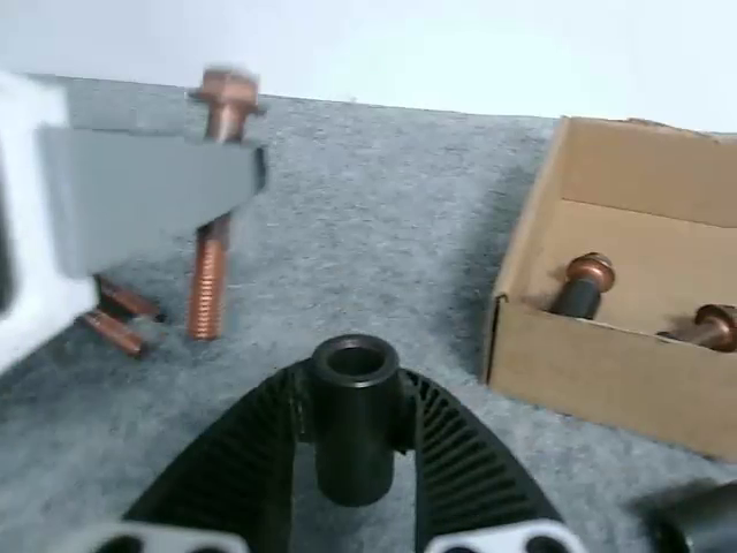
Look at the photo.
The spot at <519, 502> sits 3.3 inches from the camera.
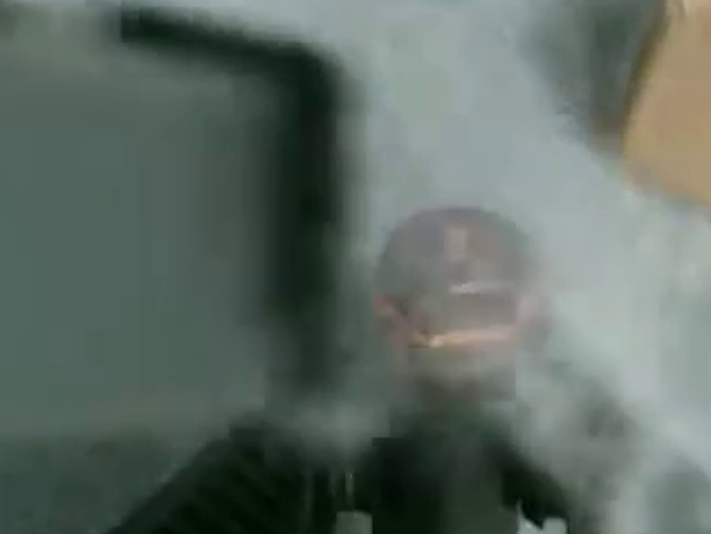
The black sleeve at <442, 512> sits 4.3 inches from the camera.
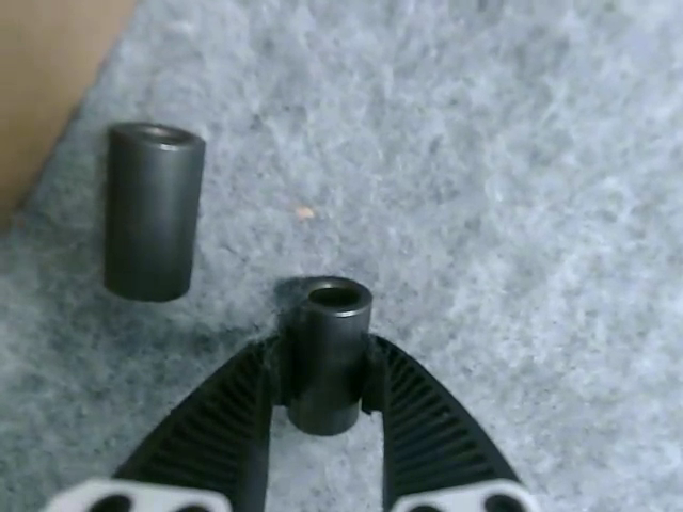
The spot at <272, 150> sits 4.9 inches from the camera.
